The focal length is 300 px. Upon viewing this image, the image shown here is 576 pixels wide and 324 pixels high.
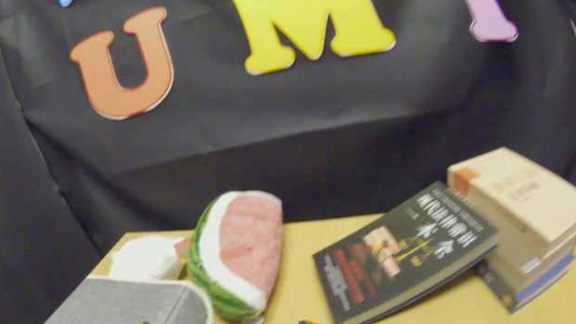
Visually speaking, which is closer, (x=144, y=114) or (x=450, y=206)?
(x=450, y=206)

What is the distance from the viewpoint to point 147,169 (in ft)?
2.491

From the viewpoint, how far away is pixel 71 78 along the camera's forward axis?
0.687m

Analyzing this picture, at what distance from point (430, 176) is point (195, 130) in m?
0.612

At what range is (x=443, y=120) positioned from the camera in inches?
25.53

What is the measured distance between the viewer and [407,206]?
475 mm

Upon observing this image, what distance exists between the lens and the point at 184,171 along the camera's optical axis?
2.480 ft

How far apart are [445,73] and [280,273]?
2.073ft

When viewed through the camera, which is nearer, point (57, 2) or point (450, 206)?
point (450, 206)

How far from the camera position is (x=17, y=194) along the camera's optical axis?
644 millimetres

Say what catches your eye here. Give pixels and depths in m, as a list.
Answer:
- dark book (403, 254): 0.391 m
- yellow table (445, 318): 0.326 m
- watermelon-slice cushion (237, 254): 0.418 m

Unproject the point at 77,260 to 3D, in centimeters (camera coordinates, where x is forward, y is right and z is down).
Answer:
(79.8, -73.3, 38.9)

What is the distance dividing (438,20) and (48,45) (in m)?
1.118

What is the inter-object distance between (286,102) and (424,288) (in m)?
0.521

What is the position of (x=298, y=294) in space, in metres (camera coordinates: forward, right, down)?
(0.453, 0.026, 0.250)

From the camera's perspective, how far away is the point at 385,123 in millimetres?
664

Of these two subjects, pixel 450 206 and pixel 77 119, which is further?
pixel 77 119

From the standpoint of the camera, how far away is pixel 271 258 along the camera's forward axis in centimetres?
45.4
